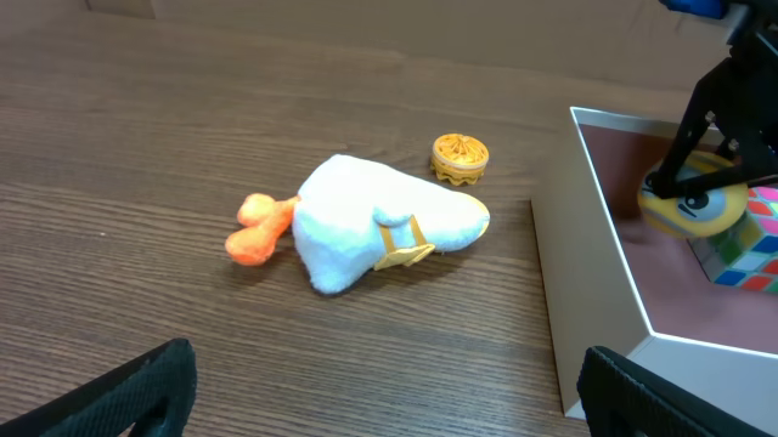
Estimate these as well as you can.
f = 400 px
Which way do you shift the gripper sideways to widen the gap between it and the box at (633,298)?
Left

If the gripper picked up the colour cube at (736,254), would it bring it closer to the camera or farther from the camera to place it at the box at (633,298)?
Closer

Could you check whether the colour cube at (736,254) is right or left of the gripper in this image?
Right

